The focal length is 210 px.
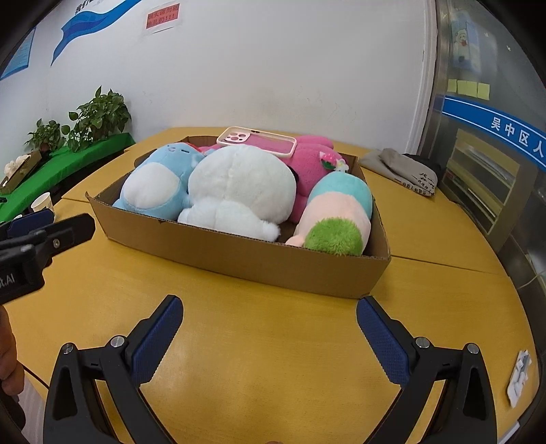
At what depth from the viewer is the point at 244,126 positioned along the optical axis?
3.130 ft

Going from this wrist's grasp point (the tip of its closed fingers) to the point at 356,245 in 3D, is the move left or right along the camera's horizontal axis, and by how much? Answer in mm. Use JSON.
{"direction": "right", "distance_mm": 88}

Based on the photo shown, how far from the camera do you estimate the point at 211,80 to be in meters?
0.809

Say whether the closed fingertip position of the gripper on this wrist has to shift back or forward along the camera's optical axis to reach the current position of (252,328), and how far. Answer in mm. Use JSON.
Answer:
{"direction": "forward", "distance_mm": 93}

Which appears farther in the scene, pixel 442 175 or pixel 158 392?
pixel 442 175

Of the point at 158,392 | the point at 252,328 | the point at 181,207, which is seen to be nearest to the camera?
the point at 158,392

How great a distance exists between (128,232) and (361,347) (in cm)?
34.7

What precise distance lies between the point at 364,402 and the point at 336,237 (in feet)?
0.608

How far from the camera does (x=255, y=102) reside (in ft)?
2.851

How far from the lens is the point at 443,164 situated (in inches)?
27.71

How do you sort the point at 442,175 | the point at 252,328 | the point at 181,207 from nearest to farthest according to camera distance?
1. the point at 252,328
2. the point at 181,207
3. the point at 442,175

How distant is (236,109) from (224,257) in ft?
3.048

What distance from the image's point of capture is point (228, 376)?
0.176m

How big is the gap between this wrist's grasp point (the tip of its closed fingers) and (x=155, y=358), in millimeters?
81

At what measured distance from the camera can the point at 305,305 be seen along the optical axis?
0.251 m

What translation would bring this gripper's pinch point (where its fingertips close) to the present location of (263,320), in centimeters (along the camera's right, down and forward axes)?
(-1.1, 6.3, 10.2)

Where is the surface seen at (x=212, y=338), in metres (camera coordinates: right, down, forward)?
(-0.066, 0.114, 0.207)

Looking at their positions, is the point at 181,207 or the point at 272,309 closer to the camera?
the point at 272,309

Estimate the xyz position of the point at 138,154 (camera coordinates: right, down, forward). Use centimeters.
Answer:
(-50.1, -30.3, 63.7)

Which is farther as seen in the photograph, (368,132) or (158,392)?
(368,132)

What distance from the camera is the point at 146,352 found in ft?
0.207

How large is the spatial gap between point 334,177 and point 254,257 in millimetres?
165

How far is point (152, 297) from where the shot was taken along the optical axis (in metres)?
0.235

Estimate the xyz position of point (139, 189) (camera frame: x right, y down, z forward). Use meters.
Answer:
(-0.202, -0.071, 0.272)

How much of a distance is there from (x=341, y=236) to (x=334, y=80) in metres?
0.905

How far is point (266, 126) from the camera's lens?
3.087ft

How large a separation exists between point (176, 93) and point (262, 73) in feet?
1.579
